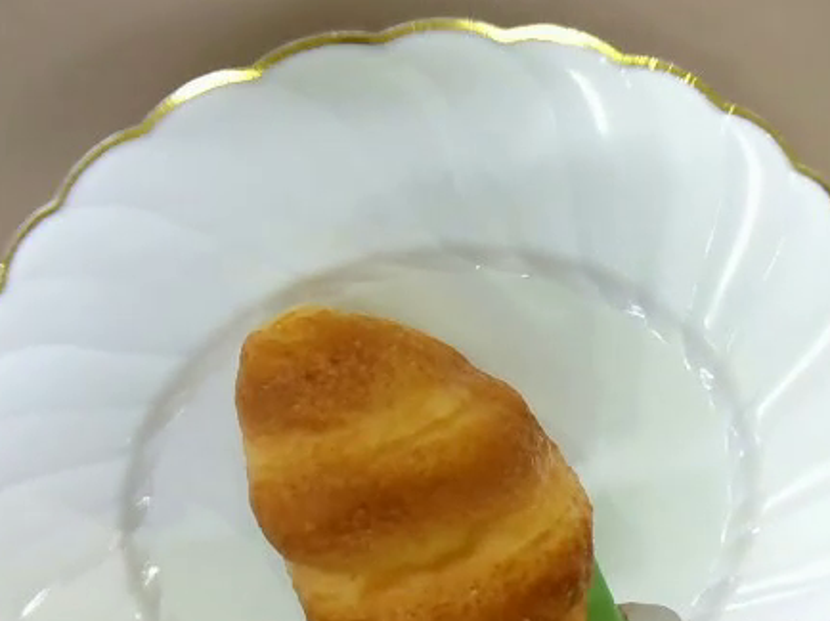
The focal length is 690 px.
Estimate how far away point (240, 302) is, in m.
0.120
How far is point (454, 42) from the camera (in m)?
0.099
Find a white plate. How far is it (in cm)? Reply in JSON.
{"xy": [721, 241], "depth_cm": 11.8}
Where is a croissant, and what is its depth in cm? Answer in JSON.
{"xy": [415, 528], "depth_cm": 10.1}
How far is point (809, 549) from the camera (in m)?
0.154
